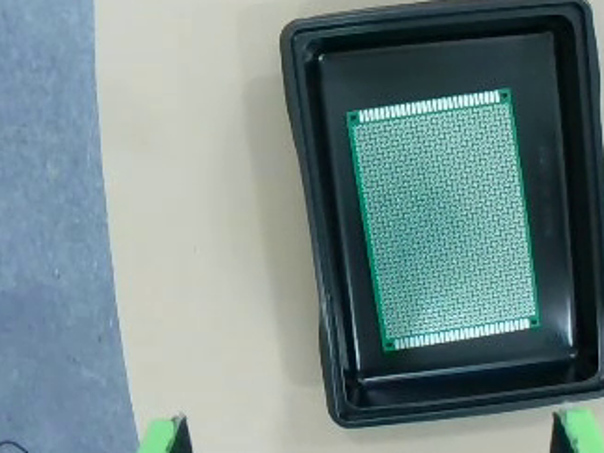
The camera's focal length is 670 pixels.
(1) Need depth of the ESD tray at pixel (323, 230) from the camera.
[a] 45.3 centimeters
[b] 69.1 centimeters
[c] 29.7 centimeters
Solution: c
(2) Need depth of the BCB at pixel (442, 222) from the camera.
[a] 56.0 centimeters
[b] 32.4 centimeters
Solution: b
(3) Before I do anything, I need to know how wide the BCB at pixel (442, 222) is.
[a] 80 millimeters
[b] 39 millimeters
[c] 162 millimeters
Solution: a
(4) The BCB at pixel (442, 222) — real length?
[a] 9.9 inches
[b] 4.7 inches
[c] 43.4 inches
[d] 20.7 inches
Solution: b
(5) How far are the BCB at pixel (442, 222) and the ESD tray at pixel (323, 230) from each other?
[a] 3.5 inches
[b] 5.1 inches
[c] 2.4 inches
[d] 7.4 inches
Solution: c
